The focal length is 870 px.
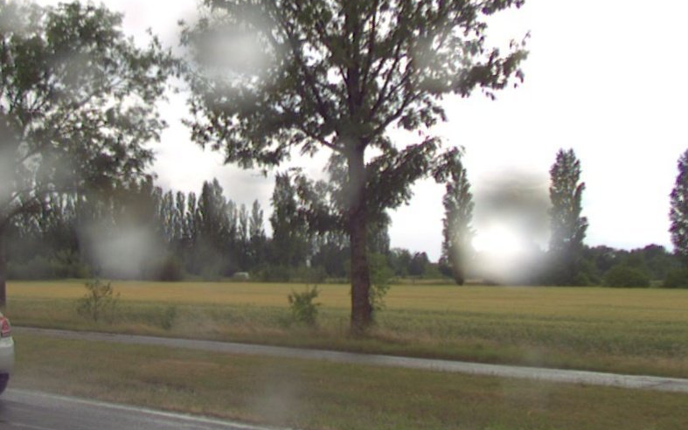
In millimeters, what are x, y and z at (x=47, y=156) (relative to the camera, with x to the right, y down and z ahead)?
(-9560, -1896, 27197)

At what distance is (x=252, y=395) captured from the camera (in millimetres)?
11509

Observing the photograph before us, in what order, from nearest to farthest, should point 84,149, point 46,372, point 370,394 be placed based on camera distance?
point 46,372 < point 370,394 < point 84,149

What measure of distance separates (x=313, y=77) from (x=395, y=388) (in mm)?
8202

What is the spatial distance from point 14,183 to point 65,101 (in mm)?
5366

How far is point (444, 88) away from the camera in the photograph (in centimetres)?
1992

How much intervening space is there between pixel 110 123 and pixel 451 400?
19.2 meters

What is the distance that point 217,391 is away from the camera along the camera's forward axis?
11650 mm

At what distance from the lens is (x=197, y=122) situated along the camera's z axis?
18.1 m

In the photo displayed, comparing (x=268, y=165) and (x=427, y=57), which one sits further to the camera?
(x=268, y=165)

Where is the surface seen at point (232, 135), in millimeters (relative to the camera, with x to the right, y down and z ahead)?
(-2299, -1606, 17972)

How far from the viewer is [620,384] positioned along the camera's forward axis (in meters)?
12.9

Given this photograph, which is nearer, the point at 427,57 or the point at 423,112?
the point at 427,57

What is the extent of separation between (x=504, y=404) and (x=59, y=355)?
18.1ft

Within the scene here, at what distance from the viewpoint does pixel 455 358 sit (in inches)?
680

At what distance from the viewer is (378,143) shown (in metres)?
20.6

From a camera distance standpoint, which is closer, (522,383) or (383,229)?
(522,383)

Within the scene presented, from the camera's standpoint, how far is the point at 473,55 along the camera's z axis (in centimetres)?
2034

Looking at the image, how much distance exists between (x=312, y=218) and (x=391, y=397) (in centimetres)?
905

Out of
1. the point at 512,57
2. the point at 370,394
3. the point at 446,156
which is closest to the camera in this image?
the point at 370,394

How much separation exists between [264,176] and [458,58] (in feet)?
16.1

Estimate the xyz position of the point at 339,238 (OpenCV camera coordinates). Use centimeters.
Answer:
(-13, 52, 2055)

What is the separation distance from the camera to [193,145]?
22.0 m
